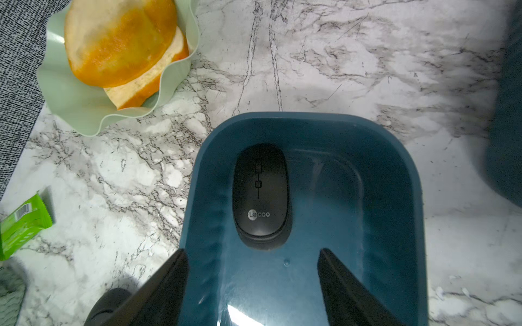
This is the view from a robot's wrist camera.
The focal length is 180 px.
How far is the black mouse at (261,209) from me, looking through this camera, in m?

0.167m

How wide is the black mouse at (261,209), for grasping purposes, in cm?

5.3cm

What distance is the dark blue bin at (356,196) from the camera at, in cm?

18.2cm

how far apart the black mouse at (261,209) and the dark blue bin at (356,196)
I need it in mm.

96mm

